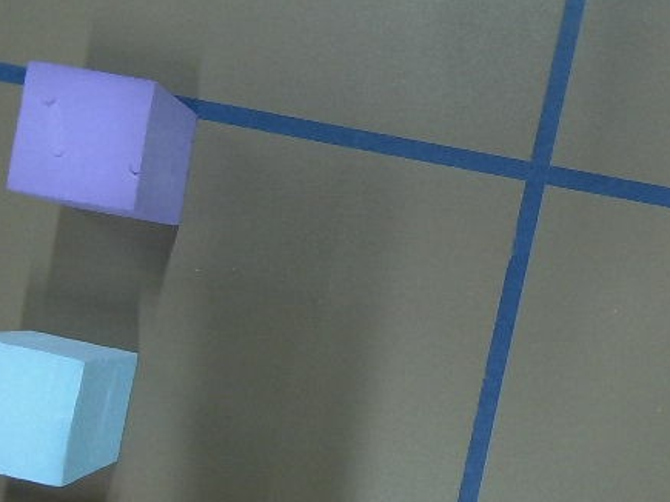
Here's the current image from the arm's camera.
The depth at the purple block at column 100, row 139 is 32 centimetres.
The depth at the blue block at column 36, row 413 is 33 centimetres.
The distance separating the blue block at column 36, row 413 and the purple block at column 100, row 139 is roughly 13 centimetres.
In reality, the purple block at column 100, row 139 is 8 centimetres wide.
